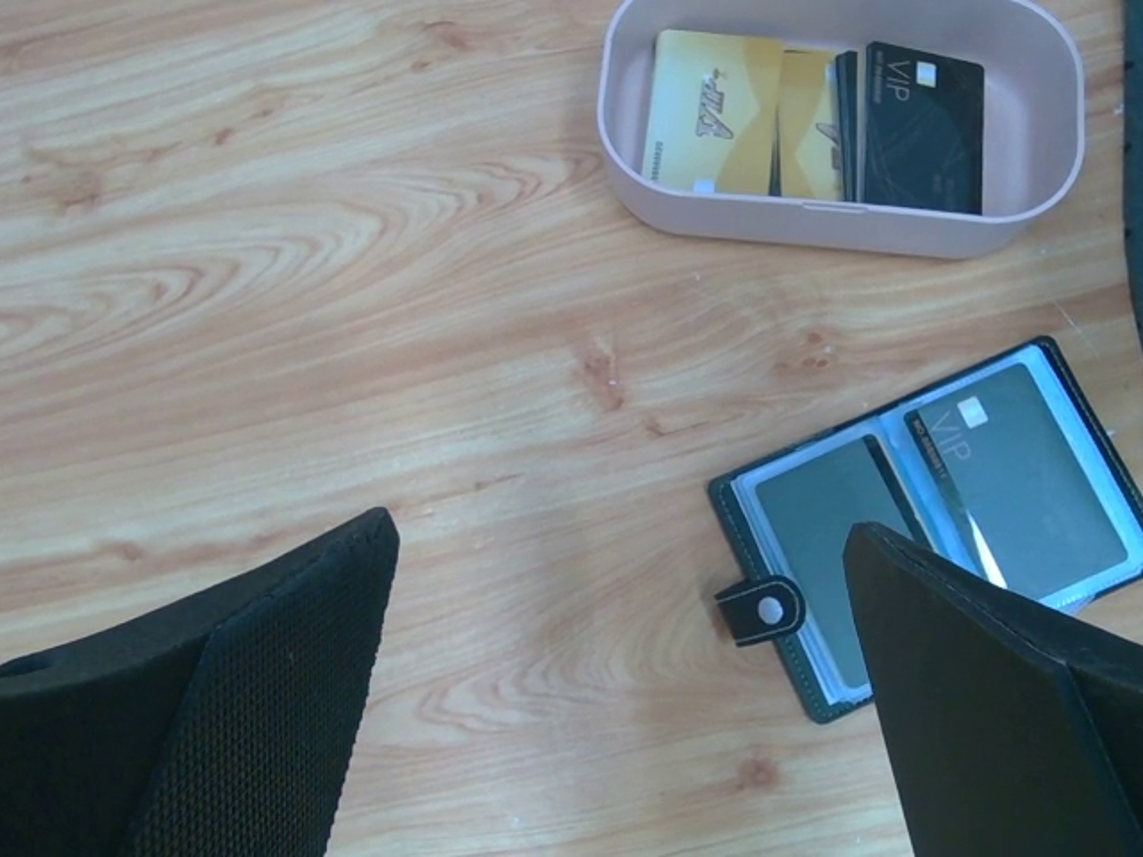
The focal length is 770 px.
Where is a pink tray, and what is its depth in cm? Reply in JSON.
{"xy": [1029, 134], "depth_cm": 33.2}
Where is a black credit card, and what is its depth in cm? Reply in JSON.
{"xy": [924, 88], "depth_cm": 33.1}
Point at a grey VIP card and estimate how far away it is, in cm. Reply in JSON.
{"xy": [1008, 472], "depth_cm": 30.0}
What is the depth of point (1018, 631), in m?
0.09
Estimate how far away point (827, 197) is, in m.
0.33
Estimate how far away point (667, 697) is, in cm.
30.2
